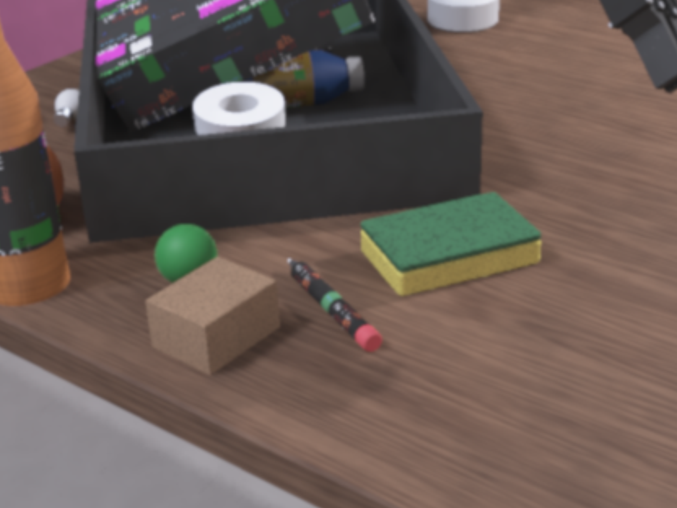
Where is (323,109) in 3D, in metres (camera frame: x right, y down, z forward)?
(-0.014, -0.131, 1.063)

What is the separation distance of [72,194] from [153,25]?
17.8cm

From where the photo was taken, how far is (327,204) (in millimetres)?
886

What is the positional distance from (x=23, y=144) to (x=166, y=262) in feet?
0.399

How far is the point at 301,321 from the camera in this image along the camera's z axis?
2.523 feet

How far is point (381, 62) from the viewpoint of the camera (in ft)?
3.805

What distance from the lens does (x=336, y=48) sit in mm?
1200

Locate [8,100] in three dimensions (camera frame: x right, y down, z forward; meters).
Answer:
(-0.206, -0.096, 0.733)

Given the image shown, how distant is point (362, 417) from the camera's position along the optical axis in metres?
0.679

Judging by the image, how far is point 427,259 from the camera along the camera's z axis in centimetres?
78.3

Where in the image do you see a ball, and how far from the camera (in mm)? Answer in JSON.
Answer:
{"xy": [183, 251], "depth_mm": 785}

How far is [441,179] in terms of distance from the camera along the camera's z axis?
2.924 ft

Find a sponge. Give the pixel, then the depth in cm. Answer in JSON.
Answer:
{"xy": [449, 243], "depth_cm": 80.1}

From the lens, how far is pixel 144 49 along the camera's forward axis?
991mm
